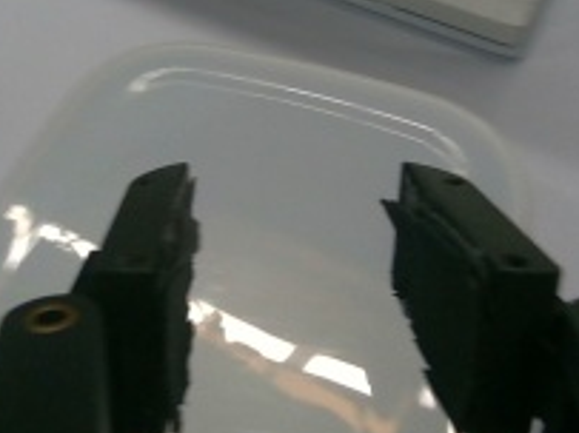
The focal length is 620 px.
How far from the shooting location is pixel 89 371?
6.0cm

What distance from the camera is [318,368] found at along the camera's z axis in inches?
7.27

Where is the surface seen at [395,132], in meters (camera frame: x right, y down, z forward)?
(0.038, -0.031, 0.230)

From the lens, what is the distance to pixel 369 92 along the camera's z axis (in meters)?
0.240

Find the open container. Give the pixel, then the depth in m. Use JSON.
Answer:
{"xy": [252, 266], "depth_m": 0.201}

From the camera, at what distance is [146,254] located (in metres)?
0.076

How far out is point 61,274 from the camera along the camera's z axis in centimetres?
19.9

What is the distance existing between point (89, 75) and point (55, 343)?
7.96 inches

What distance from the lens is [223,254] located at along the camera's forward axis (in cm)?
20.3

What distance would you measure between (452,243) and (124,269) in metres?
0.042

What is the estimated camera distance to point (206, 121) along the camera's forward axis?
0.233 meters

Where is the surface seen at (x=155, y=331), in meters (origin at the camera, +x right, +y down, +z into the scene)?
(-0.016, 0.014, 0.074)

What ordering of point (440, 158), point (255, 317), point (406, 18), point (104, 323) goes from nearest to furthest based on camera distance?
1. point (104, 323)
2. point (255, 317)
3. point (440, 158)
4. point (406, 18)

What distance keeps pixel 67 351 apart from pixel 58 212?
160mm

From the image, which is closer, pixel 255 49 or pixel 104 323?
pixel 104 323

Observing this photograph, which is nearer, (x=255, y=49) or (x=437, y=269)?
(x=437, y=269)

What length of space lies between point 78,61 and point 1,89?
0.033m

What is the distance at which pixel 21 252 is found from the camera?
7.99 inches
